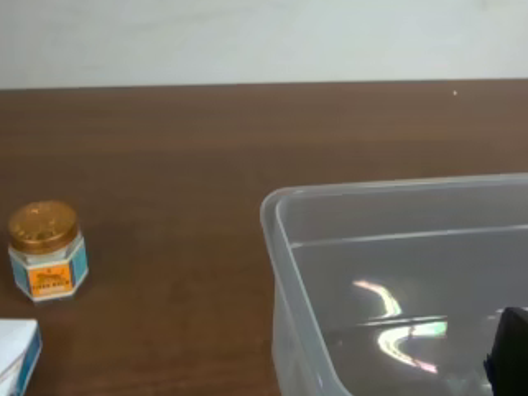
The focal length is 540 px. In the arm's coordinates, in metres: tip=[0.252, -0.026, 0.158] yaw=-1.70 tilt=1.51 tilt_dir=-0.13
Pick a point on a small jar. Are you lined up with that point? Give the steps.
Small jar: pixel (48, 253)
Spot straight below the gripper: below the image
Error right in the image: about -0.104 m
Error up in the image: about 0.170 m
Image right, in the arm's axes = (cos(yaw), sin(yaw)) = (cos(-1.70), sin(-1.70)) = (-0.129, -0.992)
Image up, in the arm's axes = (-sin(yaw), cos(yaw)) = (0.992, -0.129)
Move = error right * image right + error up * image up = -0.104 * (-0.129, -0.992) + 0.170 * (0.992, -0.129) = (0.182, 0.081) m
Goal = tip + move = (0.252, -0.026) + (0.182, 0.081) = (0.434, 0.055) m
Distance to move = sqrt(0.182^2 + 0.081^2) = 0.199 m
Lined up (within 0.02 m)? 0.199 >= 0.02, so no
